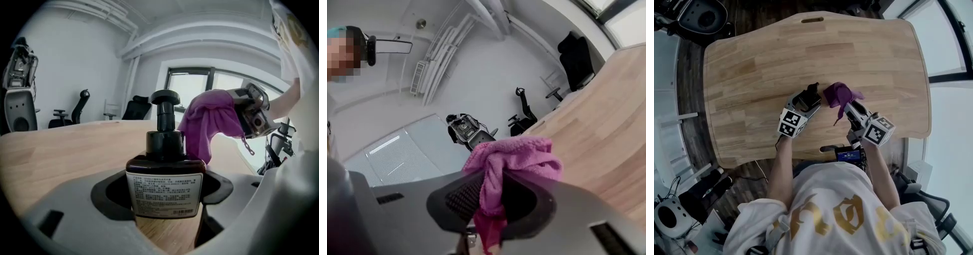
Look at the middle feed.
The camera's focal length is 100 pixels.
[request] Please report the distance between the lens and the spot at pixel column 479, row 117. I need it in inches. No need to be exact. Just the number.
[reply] 97
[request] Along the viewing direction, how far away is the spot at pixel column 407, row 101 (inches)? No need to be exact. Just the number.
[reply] 92
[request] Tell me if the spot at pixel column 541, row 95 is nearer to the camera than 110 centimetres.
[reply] No.
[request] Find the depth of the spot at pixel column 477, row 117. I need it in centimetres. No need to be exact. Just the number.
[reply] 251
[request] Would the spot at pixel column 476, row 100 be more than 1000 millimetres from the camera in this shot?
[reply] Yes.
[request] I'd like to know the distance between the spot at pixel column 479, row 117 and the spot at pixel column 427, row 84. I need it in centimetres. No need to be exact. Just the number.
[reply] 165
